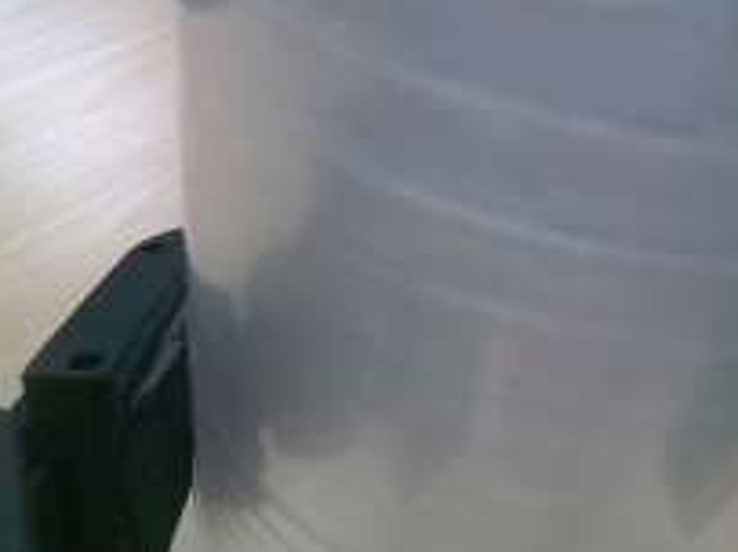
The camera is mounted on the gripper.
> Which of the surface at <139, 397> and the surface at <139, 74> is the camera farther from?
The surface at <139, 74> is further.
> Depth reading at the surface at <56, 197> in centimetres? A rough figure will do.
Roughly 28 centimeters.
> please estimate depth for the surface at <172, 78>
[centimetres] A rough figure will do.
Depth: 33 centimeters.
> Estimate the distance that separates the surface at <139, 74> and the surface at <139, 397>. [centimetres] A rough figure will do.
28 centimeters
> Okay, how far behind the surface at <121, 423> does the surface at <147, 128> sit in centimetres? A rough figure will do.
Roughly 23 centimeters farther from the camera.
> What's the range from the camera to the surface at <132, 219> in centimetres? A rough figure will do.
That's 27 centimeters.
